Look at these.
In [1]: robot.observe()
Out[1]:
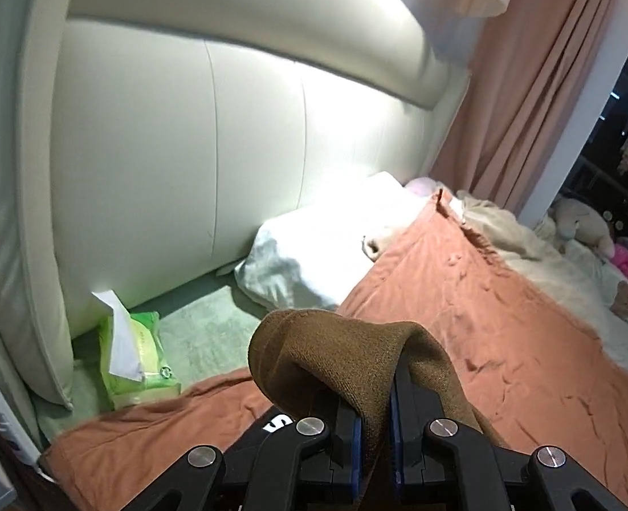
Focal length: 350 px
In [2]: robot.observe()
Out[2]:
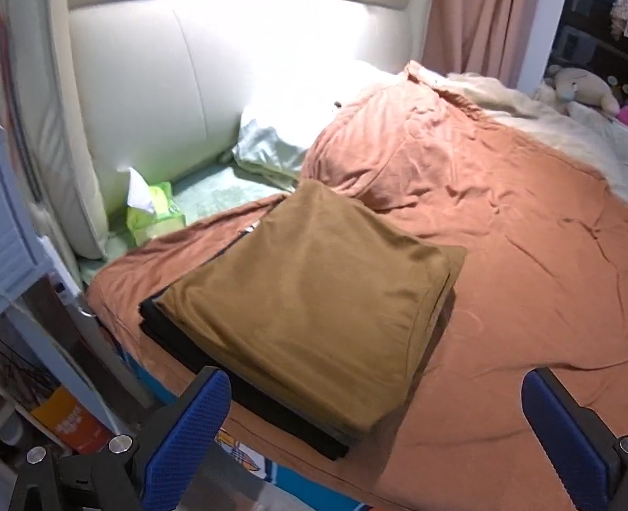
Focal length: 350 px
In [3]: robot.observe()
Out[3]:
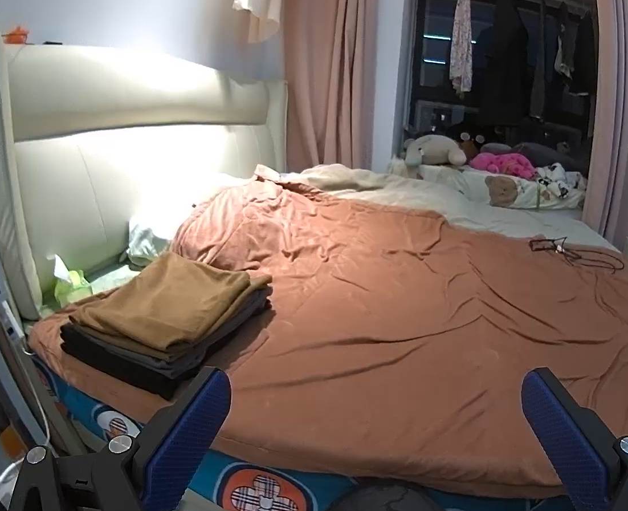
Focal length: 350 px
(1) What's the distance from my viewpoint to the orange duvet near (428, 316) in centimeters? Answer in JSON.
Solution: {"result_cm": 70.1}
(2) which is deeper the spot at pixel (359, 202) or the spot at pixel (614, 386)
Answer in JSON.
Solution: {"result": "spot at pixel (359, 202)"}
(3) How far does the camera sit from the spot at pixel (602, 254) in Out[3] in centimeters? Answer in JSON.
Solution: {"result_cm": 103.4}
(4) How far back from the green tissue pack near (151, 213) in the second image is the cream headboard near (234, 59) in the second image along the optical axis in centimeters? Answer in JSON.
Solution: {"result_cm": 14.4}
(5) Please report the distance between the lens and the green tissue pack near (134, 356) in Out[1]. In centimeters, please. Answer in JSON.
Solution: {"result_cm": 34.0}
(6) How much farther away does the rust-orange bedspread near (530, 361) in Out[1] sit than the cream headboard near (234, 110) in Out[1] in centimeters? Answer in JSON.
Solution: {"result_cm": 24.6}
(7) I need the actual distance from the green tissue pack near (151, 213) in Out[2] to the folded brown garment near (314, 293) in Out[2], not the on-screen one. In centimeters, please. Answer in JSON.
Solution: {"result_cm": 29.6}
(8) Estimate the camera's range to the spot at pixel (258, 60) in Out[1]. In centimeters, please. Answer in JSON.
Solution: {"result_cm": 45.2}
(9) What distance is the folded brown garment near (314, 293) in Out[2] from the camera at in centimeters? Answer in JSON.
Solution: {"result_cm": 38.3}
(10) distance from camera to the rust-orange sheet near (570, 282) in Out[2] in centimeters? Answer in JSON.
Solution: {"result_cm": 54.7}
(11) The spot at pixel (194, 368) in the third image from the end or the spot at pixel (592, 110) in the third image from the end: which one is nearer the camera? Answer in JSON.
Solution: {"result": "spot at pixel (194, 368) in the third image from the end"}
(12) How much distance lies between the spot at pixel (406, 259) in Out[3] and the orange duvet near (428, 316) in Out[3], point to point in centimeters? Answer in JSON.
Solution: {"result_cm": 31.0}
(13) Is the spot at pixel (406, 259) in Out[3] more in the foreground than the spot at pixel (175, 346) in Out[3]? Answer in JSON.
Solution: {"result": false}
